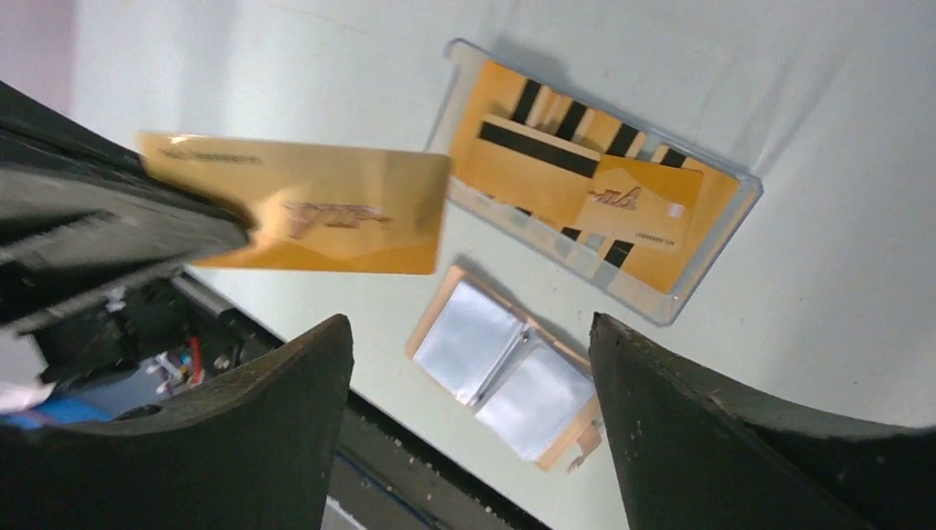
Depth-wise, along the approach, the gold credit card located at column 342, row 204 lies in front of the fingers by 2.9 centimeters.
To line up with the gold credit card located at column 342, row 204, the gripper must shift left.
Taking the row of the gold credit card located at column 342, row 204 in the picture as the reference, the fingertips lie below it.
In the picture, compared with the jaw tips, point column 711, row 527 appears lower.
